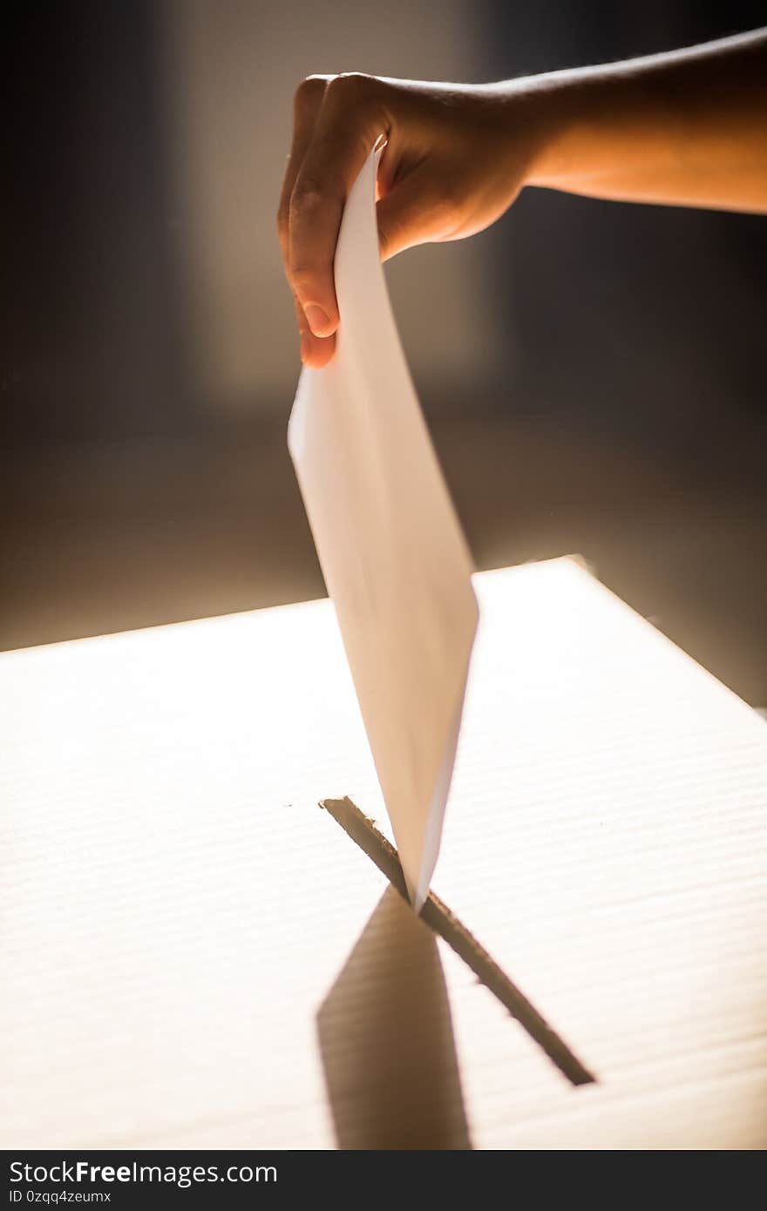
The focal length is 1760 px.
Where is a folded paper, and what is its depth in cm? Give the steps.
Position in the image: (385, 545)
Edges: (373, 152), (422, 903)
Size in pixels = sqrt((422 - 373)^2 + (903 - 152)^2) = 753 px
Actual size: about 22.0 cm
Distance = focal length * actual size / size in pixels = 1760 * 22.0 / 753 = 51.4 cm
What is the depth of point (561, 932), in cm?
52.5
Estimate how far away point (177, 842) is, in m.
0.587
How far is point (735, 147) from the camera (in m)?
0.728
